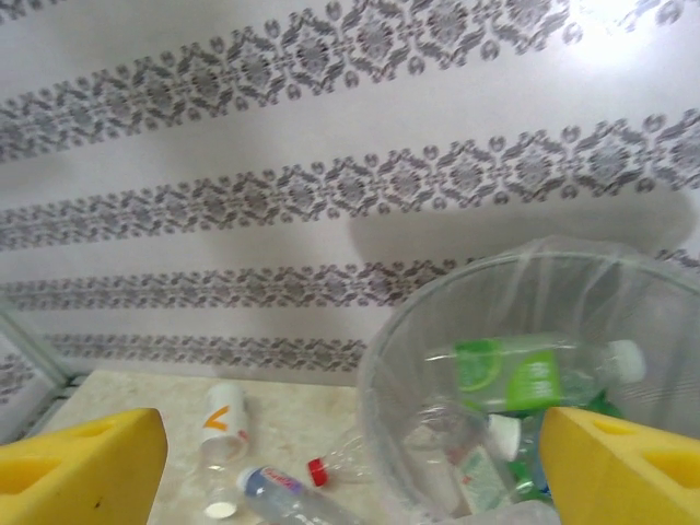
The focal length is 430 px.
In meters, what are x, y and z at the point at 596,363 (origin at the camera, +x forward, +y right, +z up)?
(0.399, 0.231, -0.090)

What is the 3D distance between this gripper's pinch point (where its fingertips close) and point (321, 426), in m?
0.58

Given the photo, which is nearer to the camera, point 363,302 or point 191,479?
point 363,302

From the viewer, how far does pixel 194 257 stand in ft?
1.94

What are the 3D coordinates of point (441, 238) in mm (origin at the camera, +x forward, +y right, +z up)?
(465, 98, 30)

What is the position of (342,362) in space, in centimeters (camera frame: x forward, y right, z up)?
(64.6, -1.1, -14.3)

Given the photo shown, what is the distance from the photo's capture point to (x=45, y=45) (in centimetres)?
44.6

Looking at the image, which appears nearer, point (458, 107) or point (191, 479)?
point (458, 107)

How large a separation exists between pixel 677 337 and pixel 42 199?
2.460ft

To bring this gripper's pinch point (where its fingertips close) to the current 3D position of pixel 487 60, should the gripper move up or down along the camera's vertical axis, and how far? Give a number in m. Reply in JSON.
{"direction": "up", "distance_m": 0.202}

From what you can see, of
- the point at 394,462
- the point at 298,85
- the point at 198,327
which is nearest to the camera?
the point at 394,462

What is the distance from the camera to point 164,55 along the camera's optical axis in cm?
41.9

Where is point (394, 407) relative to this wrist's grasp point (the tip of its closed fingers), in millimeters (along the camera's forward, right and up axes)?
(224, 32, -68)

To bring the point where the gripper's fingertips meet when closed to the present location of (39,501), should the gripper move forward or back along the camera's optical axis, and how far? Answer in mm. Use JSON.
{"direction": "back", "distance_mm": 35}

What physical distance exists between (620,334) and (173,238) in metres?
0.53

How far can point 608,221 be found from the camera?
40.0cm

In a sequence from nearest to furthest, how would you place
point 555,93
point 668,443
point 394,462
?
point 668,443
point 394,462
point 555,93

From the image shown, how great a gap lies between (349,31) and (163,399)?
0.68 m

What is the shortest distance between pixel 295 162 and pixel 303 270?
149 millimetres

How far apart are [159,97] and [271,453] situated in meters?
0.48

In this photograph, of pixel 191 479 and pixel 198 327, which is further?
pixel 198 327

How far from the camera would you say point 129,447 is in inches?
3.14

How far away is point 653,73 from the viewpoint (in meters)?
0.32

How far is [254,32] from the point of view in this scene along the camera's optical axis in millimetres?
382

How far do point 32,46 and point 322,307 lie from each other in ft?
1.43

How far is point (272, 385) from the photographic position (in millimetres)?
722

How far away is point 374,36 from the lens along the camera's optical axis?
358 mm
